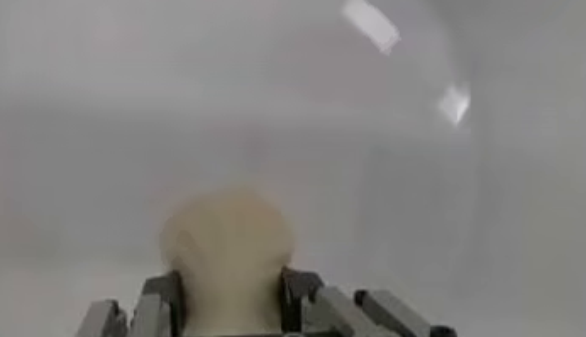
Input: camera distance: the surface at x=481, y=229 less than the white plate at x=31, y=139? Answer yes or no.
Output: No.
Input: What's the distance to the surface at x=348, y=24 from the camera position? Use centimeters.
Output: About 35.4 cm.
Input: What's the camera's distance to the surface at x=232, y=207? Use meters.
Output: 0.241 m from the camera.
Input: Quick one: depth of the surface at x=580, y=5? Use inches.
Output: I'd say 16.0 in.
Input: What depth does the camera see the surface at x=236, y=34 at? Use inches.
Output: Looks like 13.3 in.
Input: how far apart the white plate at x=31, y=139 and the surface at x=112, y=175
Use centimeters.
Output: Roughly 5.1 cm in a straight line.
